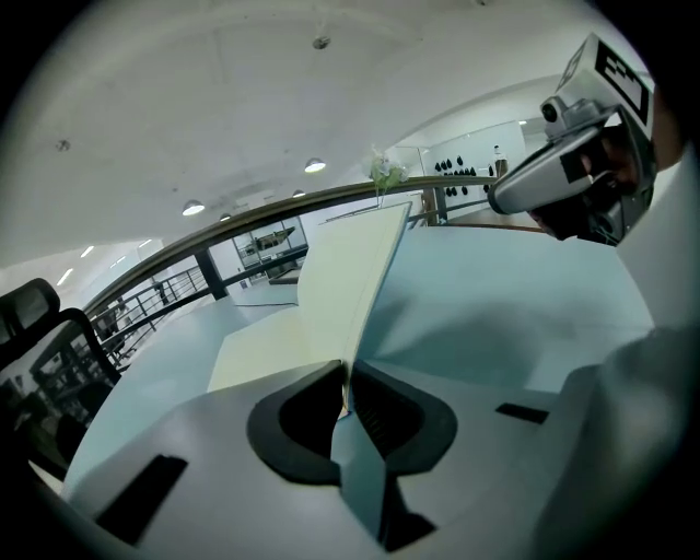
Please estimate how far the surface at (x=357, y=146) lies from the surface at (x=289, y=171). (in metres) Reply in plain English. Going straight from the surface at (x=357, y=146) to the surface at (x=289, y=171) covers 2.124 metres.
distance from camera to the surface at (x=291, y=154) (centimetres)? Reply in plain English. In camera coordinates, the surface at (x=291, y=154) has a depth of 346.8 centimetres.
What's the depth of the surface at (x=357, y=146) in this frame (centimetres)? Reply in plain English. Seen from the camera, the surface at (x=357, y=146) lies at a depth of 338.5 centimetres.
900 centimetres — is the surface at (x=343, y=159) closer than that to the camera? Yep.
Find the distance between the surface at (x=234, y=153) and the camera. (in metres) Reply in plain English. The surface at (x=234, y=153) has a depth from the camera of 2.681 metres.
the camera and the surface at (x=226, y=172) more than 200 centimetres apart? Yep.
